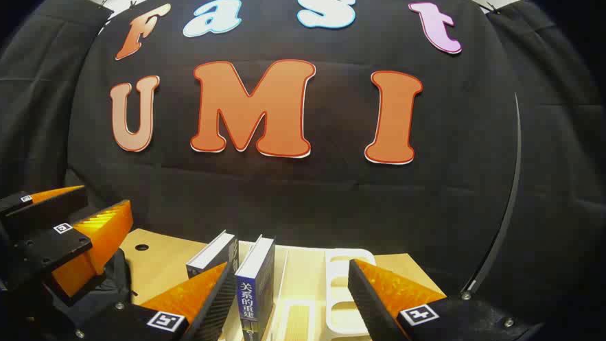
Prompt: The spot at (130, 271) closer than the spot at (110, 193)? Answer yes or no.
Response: Yes.

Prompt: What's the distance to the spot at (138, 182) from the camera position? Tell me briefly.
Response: 66 centimeters.

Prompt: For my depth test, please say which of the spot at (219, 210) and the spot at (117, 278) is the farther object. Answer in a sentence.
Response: The spot at (219, 210) is more distant.

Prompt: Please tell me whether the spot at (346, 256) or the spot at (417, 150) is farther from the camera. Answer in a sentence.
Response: That would be the spot at (417, 150).

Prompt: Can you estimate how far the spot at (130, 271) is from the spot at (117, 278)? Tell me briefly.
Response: Best guess: 9 centimeters.

